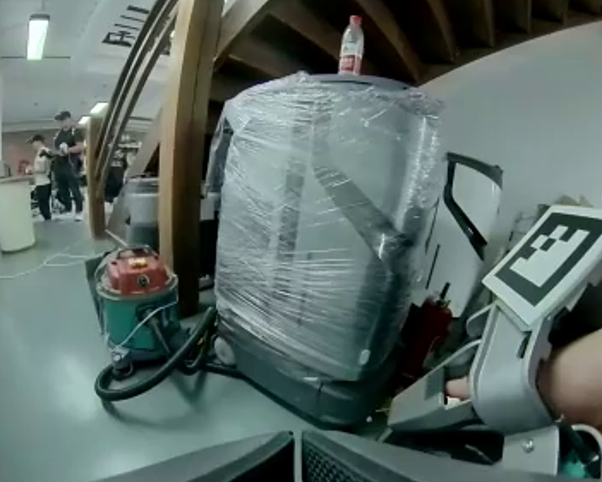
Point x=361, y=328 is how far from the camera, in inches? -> Depth: 26.3 in.
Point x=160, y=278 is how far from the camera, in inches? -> Depth: 35.3 in.
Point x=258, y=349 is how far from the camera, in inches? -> Depth: 32.6 in.
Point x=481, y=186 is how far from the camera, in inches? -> Depth: 46.4 in.
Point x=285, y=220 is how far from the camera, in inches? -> Depth: 28.7 in.
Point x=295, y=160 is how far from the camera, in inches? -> Depth: 27.7 in.
